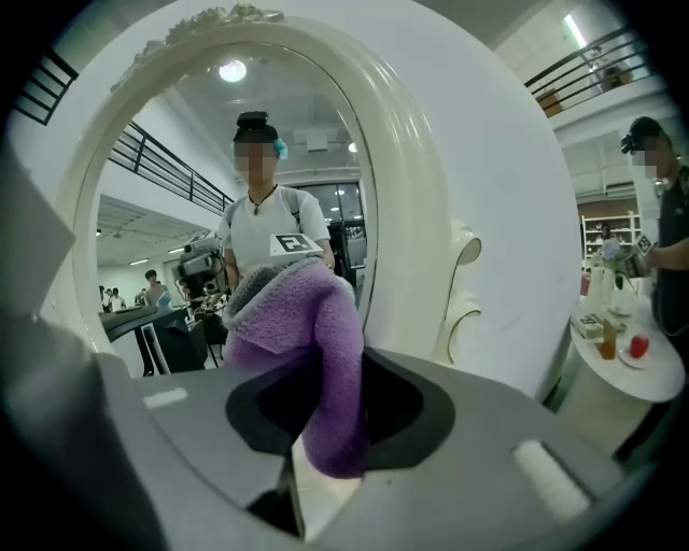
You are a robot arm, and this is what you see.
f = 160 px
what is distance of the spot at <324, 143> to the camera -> 4.253 m
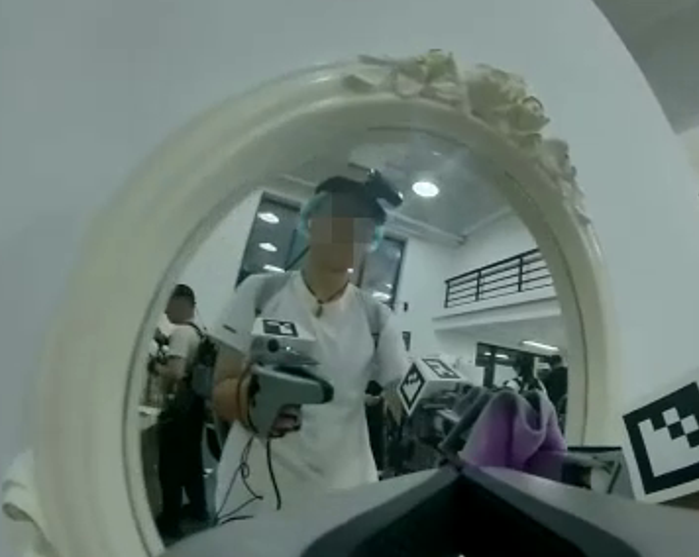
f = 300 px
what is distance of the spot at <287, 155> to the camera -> 0.229 m
